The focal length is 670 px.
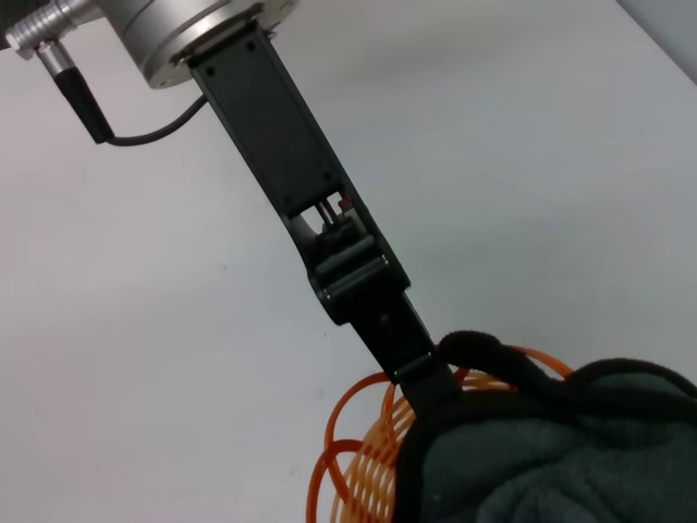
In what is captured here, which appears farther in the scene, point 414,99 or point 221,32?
point 414,99

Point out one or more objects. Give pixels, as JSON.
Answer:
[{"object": "towel", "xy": [566, 458]}, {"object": "basket", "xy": [364, 462]}]

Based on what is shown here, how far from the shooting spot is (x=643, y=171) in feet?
1.29

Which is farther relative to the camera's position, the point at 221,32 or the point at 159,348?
the point at 159,348

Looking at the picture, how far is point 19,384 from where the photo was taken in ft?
1.22

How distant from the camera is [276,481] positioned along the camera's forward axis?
1.091ft

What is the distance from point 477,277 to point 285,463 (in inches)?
5.74

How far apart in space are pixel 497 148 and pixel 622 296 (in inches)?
4.48

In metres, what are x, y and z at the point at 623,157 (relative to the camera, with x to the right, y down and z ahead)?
(0.171, -0.057, 0.399)

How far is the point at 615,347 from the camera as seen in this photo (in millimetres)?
357

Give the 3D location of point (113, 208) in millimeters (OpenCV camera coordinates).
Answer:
(-132, -28, 414)

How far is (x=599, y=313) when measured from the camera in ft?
1.20

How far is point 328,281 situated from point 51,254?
29.8 centimetres

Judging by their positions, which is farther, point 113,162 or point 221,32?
point 113,162

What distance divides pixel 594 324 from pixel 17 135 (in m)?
0.37

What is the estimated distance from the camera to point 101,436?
35.4cm

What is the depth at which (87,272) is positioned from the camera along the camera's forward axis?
0.40 m

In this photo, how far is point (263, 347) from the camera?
367 millimetres
